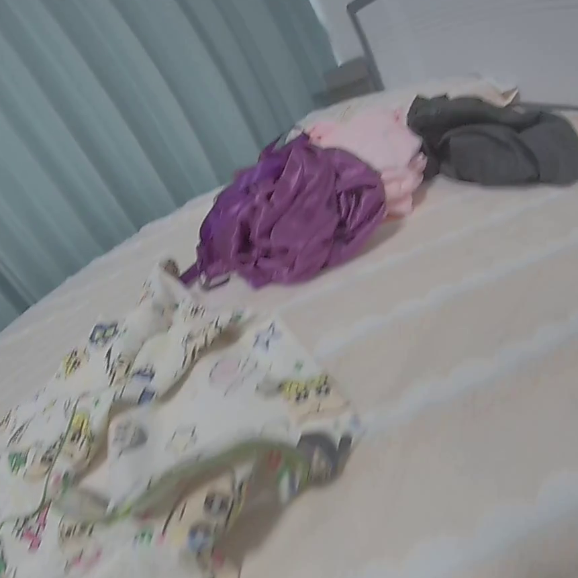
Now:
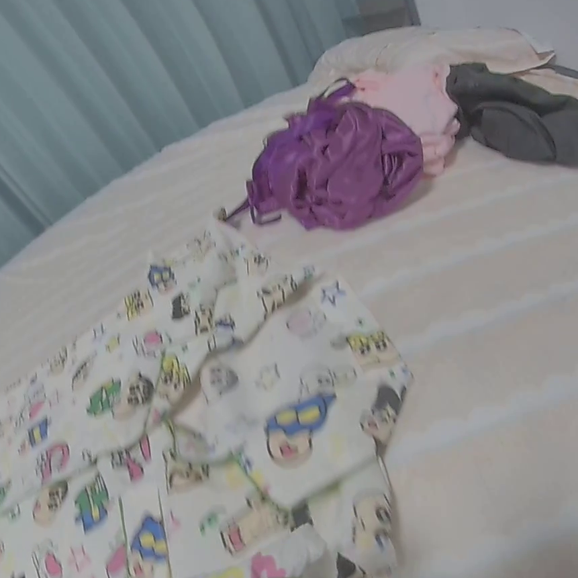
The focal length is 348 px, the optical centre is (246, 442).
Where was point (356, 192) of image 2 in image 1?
[304, 236]
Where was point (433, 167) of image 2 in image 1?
[399, 205]
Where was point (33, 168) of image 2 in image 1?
[19, 244]
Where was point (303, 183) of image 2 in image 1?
[246, 235]
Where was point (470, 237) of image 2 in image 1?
[450, 268]
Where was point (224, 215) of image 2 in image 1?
[173, 269]
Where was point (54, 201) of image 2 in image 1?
[40, 278]
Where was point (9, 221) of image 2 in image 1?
out of view
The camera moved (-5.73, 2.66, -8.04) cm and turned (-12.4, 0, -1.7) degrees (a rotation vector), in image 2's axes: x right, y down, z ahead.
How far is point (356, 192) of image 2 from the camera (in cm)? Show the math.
Match in image 1: (304, 236)
Lens distortion: too large to triangulate
Depth ≈ 30.2 cm
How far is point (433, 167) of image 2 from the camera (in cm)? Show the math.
Match in image 1: (399, 205)
Lens distortion: too large to triangulate
Depth ≈ 32.4 cm
